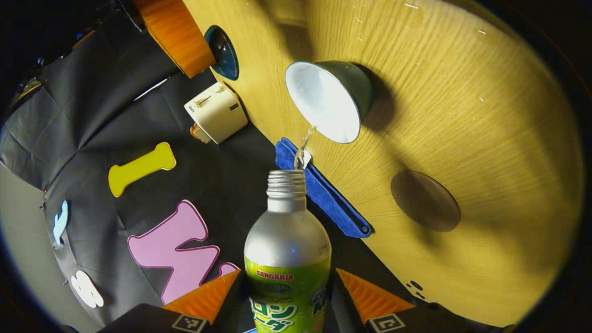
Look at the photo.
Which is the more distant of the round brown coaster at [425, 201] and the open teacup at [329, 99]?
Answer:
The round brown coaster.
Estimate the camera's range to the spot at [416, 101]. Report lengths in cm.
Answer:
11.2cm.
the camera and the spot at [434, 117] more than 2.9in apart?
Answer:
Yes.
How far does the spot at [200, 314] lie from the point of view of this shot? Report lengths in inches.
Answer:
2.4in.
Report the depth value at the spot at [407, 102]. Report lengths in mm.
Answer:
121mm.
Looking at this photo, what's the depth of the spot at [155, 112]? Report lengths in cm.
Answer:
72.2cm.
